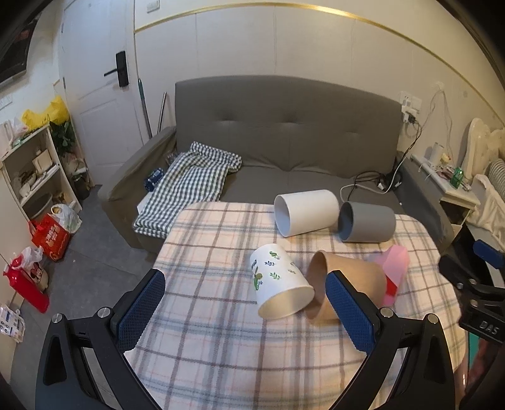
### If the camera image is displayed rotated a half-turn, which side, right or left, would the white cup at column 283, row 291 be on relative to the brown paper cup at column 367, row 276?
Right.

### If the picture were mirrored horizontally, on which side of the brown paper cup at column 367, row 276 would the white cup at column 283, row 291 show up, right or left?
Right.

